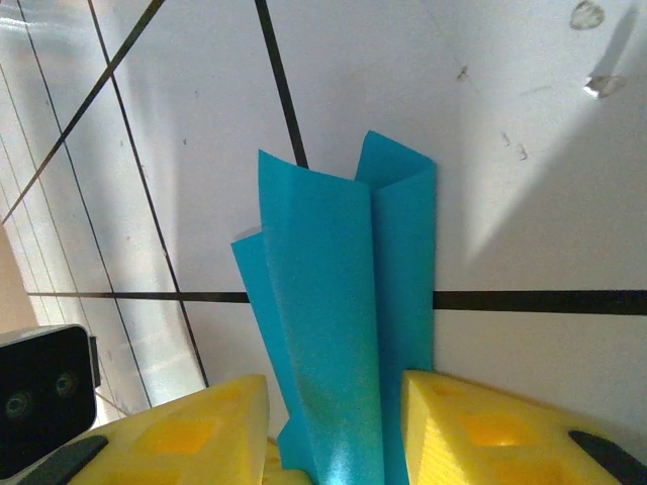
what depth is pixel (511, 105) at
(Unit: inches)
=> Somewhere near 2.5 in.
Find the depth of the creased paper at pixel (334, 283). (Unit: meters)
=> 0.077 m or so.
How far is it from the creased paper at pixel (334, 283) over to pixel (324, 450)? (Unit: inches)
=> About 1.7 in apart.
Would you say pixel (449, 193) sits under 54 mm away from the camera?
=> No
